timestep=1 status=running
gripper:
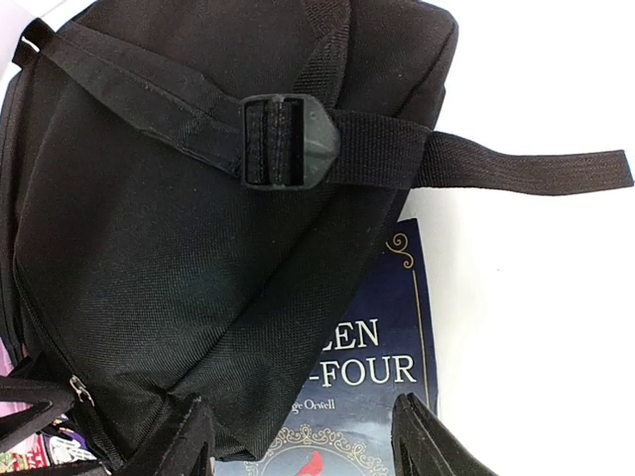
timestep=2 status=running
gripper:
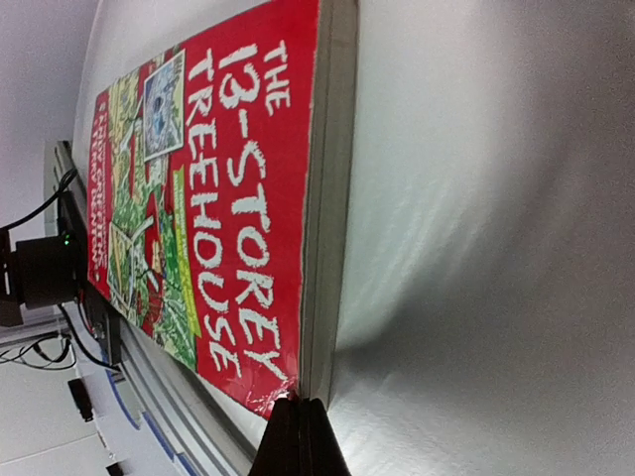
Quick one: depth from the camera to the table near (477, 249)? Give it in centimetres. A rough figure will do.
7 cm

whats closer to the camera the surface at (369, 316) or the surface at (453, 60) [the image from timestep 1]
the surface at (369, 316)

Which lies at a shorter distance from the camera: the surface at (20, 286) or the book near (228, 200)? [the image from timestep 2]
the book near (228, 200)

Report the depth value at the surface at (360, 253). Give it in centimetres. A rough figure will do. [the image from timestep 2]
9 cm

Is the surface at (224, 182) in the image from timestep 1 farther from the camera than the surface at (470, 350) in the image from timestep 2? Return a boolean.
true

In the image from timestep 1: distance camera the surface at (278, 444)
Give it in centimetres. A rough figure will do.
16 cm

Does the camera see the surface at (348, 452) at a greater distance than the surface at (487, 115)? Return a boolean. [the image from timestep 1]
false

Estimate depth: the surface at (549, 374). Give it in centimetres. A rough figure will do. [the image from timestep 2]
6 cm

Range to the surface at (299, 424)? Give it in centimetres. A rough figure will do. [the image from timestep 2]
8 cm

